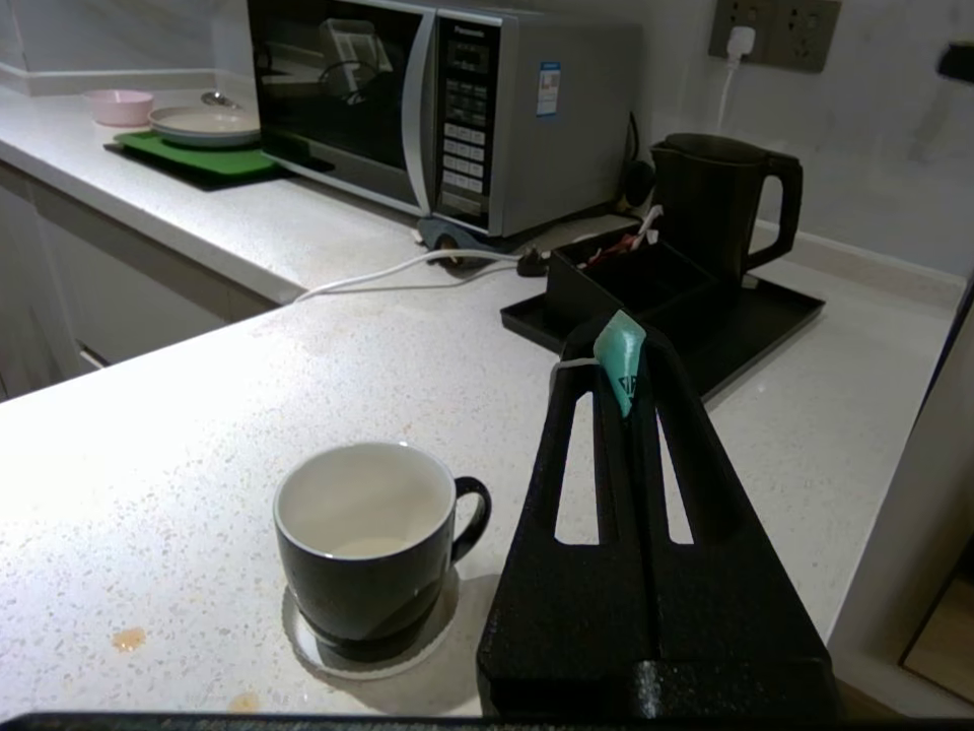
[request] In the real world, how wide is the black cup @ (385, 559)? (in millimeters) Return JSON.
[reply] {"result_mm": 99}
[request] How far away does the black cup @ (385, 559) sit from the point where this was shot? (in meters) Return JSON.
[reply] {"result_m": 0.316}
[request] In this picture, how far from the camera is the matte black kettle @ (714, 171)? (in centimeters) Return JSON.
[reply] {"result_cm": 73.2}
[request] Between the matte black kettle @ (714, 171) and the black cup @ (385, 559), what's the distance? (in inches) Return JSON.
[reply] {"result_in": 22.8}
